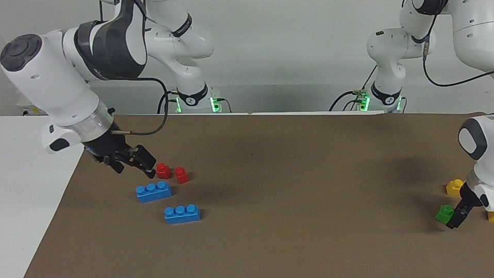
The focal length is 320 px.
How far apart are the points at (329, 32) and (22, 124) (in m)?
1.395
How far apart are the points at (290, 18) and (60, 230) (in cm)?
132.6
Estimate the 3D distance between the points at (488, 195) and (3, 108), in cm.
255.8
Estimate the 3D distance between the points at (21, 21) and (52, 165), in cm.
96.6
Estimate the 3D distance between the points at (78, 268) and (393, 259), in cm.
88.5
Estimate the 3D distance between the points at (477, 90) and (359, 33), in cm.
91.7
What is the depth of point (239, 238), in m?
0.940
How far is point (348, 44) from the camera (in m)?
1.702
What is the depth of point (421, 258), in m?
0.908
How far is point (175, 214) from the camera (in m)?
0.934
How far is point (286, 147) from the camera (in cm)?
114.6
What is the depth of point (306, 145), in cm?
115.1
